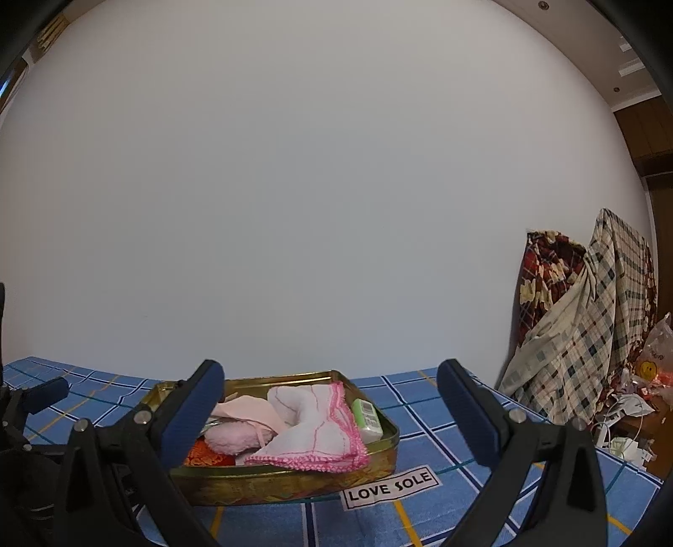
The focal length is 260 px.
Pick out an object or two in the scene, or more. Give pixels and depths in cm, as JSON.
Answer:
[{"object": "green packet", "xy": [368, 417], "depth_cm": 22.5}, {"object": "gold tin tray", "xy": [391, 431], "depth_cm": 21.4}, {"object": "pink fluffy puff", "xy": [231, 437], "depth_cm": 19.4}]

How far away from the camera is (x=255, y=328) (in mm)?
421

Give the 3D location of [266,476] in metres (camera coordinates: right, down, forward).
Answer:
(-0.049, 0.145, 0.151)

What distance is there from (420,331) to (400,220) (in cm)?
21.3

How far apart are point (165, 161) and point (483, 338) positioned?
2.427 ft

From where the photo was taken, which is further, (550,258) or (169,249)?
(550,258)

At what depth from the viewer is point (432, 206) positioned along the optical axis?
45.2 cm

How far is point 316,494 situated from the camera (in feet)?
0.55

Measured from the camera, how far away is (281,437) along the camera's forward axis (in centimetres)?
18.5

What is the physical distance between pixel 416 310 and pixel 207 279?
37.9 centimetres

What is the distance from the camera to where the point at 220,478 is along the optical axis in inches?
5.54

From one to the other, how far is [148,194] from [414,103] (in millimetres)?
546

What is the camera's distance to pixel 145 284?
14.52 inches

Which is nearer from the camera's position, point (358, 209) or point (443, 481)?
point (443, 481)

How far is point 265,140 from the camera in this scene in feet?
1.27

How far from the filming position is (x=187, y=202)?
0.37 meters

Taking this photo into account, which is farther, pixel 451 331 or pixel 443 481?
pixel 451 331

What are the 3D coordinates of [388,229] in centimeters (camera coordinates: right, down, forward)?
(10.0, -9.9, 44.2)
